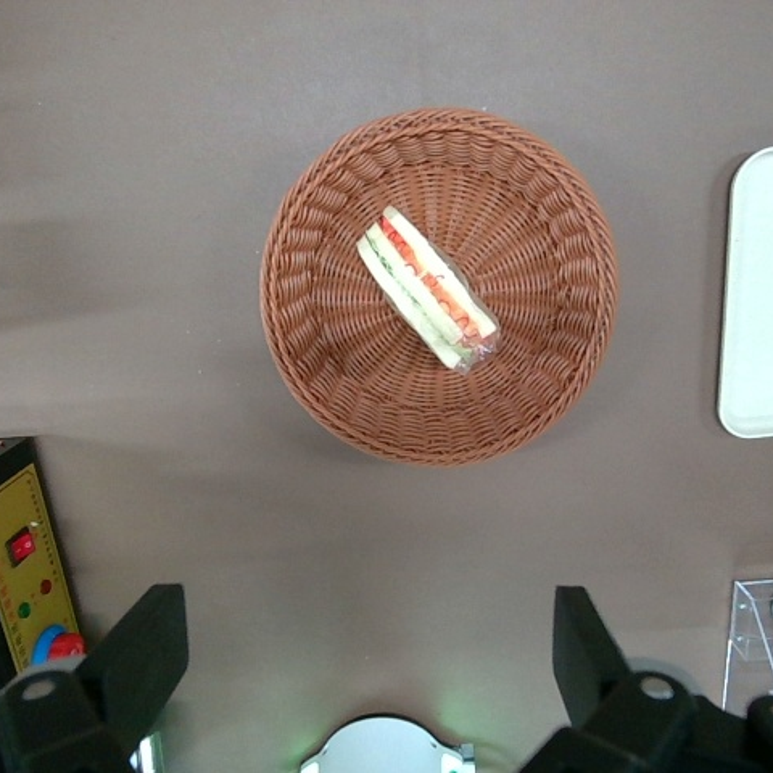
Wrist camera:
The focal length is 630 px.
How far must the end effector travel sideways and vertically to aim directly at the reddish-brown wicker basket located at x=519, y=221 in centimeters? A rough figure will do. Don't use digits.
Answer:
right: ten centimetres; up: fourteen centimetres
distance from camera to the reddish-brown wicker basket in centimeters? A rough figure will do. Don't use digits.
Answer:
fifty-three centimetres
